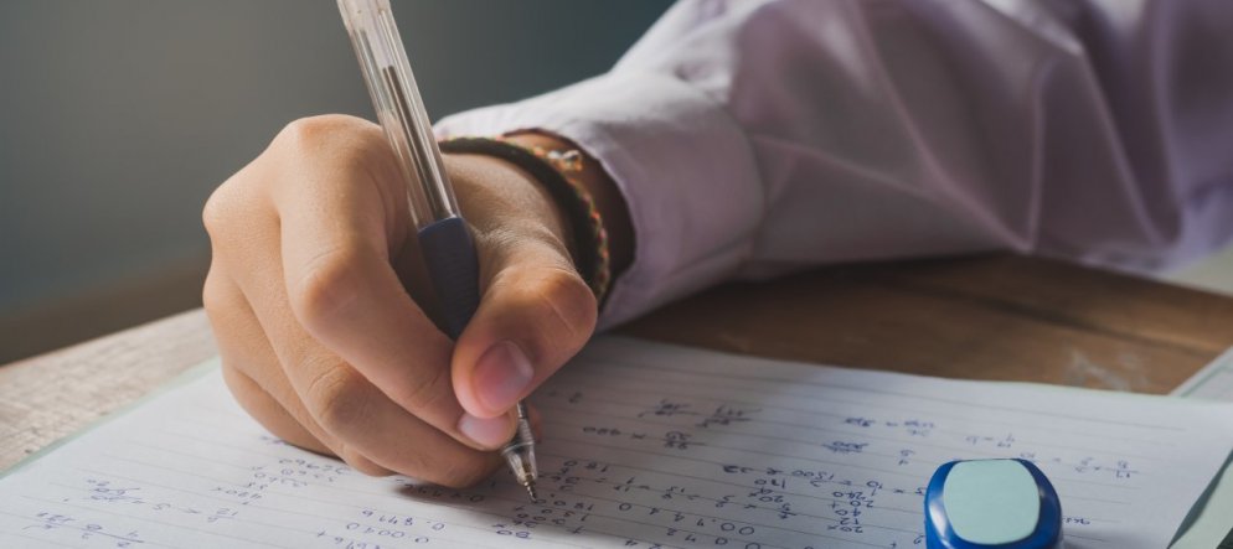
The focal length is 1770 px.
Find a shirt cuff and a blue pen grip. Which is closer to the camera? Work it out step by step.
Shirt cuff: at (651, 176), depth ≈ 50.0 cm
Blue pen grip: at (452, 270), depth ≈ 39.0 cm
Comparison: 39.0 < 50.0
Closer: blue pen grip
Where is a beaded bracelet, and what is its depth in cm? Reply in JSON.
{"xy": [561, 193], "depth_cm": 47.2}
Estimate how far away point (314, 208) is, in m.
0.392
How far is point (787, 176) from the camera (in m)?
0.533
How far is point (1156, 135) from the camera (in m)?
0.554
